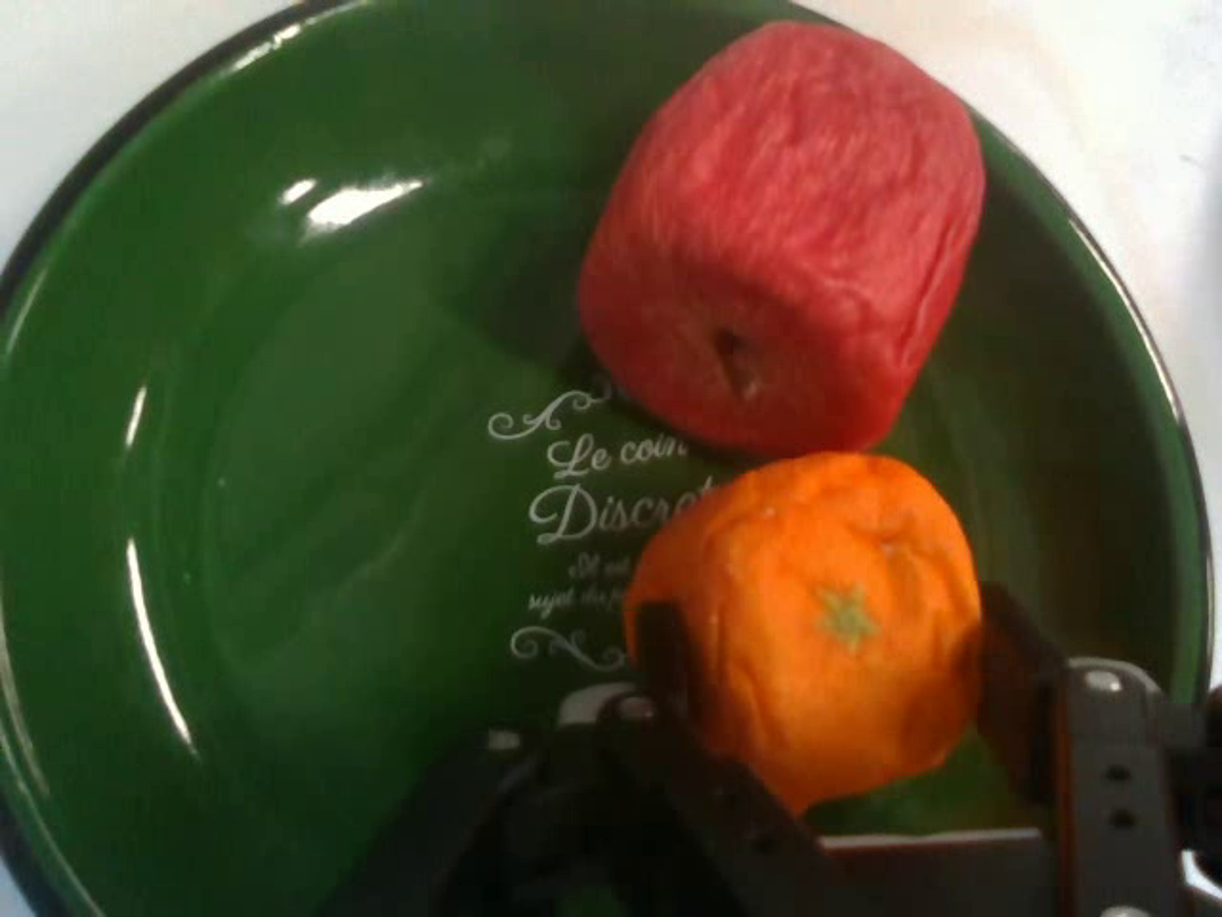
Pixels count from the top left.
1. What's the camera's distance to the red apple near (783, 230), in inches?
7.4 inches, roughly.
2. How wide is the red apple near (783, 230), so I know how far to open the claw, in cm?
Somewhere near 6.1 centimeters.
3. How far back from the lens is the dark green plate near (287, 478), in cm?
That's 22.4 centimeters.
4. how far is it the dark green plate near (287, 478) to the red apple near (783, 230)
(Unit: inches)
~4.2 inches
